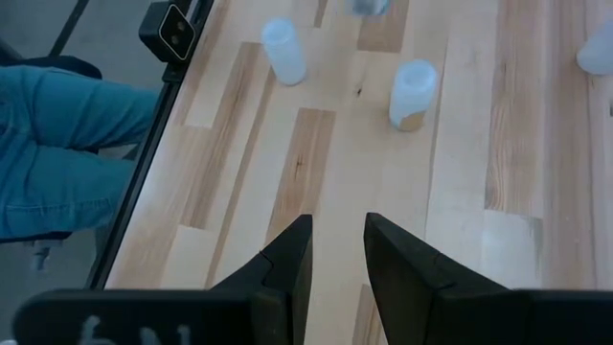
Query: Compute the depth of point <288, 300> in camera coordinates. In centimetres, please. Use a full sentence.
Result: The camera is separated from point <288, 300> by 5.7 centimetres.
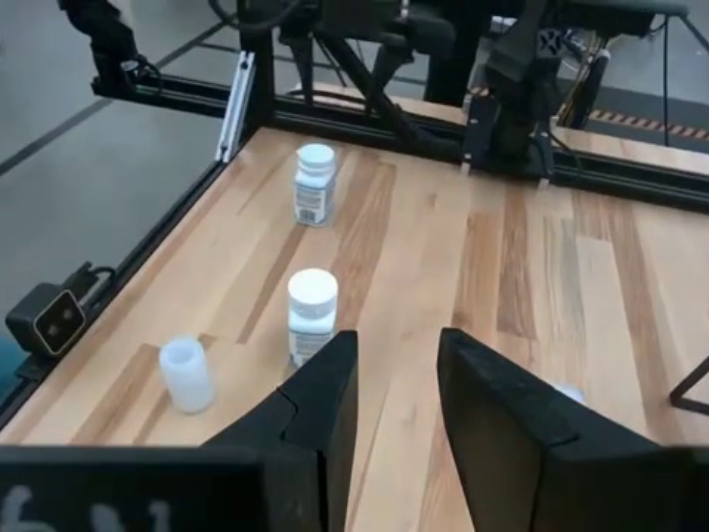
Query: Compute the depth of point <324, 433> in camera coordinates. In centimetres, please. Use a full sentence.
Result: The camera is separated from point <324, 433> by 6.2 centimetres.
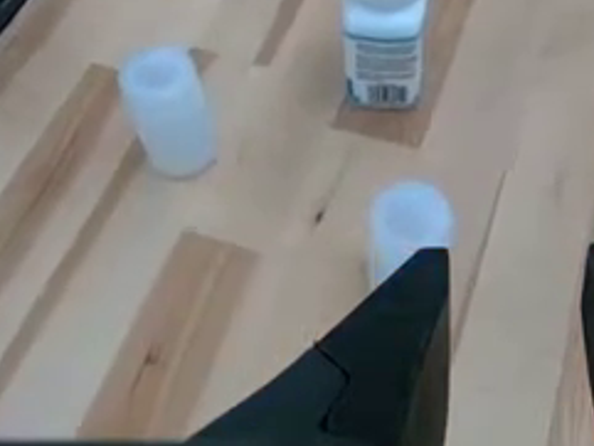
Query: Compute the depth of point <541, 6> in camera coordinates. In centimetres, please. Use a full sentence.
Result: The camera is separated from point <541, 6> by 43.3 centimetres.
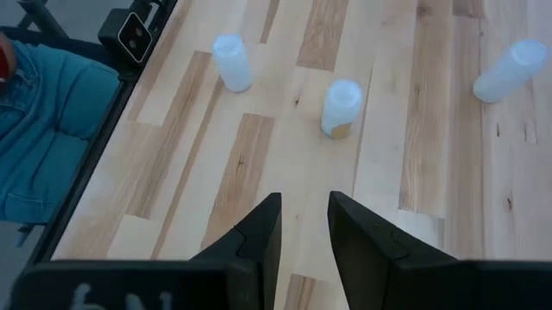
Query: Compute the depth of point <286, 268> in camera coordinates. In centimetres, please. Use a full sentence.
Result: The camera is separated from point <286, 268> by 25.6 centimetres.
